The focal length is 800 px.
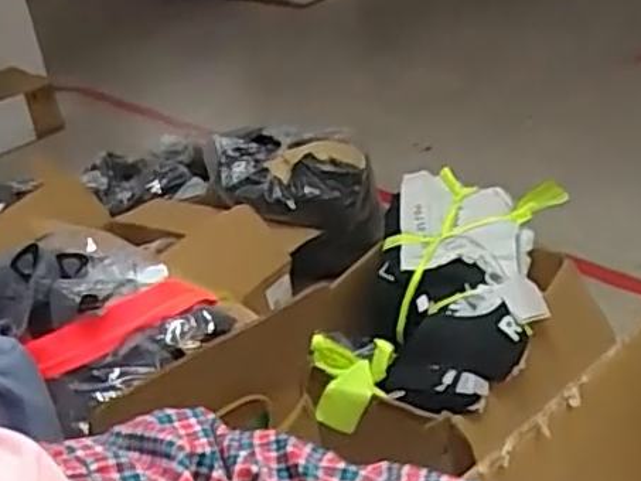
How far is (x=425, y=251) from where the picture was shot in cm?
151.5

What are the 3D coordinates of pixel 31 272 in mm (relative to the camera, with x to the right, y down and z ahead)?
(-388, 43, 1057)

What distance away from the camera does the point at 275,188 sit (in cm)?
178.6

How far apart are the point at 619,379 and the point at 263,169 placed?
4.703 feet

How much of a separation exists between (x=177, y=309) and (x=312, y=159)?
0.821 metres

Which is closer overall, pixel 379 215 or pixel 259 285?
pixel 259 285

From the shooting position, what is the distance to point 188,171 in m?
2.198

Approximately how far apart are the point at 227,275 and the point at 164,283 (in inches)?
24.94

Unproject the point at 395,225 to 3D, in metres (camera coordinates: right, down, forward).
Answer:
(0.156, -0.031, 1.682)

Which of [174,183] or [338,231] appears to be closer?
[338,231]

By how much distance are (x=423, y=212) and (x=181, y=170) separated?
0.840 meters

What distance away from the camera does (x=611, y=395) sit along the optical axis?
463 millimetres

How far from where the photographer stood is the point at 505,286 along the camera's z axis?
1370 mm

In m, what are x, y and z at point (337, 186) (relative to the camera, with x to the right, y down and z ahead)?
(0.037, -0.119, 1.753)

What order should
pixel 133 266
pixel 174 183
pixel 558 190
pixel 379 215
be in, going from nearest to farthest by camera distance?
1. pixel 133 266
2. pixel 558 190
3. pixel 379 215
4. pixel 174 183

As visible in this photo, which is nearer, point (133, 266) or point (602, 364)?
point (602, 364)

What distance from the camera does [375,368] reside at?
135.5 centimetres

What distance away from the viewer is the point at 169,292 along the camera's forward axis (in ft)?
3.399

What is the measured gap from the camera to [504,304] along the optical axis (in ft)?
4.326

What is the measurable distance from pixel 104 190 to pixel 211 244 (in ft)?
2.031

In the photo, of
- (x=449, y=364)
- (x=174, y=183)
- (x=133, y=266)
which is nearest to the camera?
(x=133, y=266)

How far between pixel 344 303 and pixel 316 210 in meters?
0.308

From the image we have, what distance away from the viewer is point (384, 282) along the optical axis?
5.013 feet
